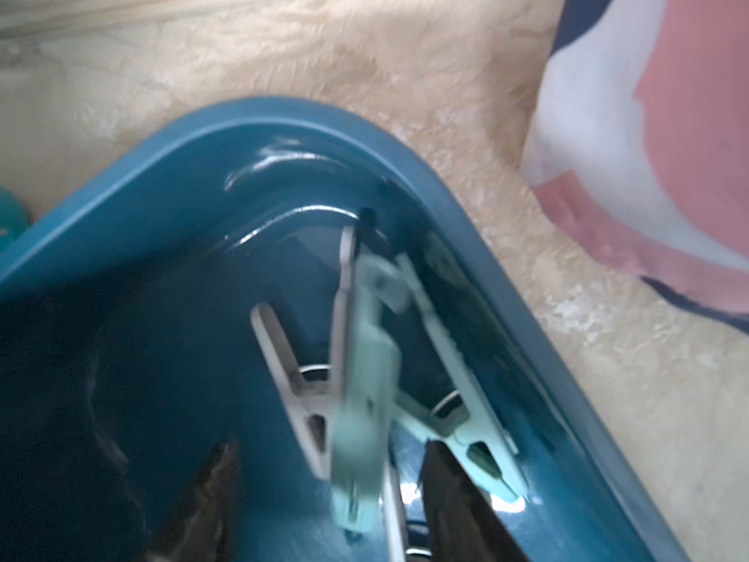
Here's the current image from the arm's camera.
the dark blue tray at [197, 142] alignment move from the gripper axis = left: 31 millimetres; up: 65 millimetres
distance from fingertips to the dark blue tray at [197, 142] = 77 millimetres
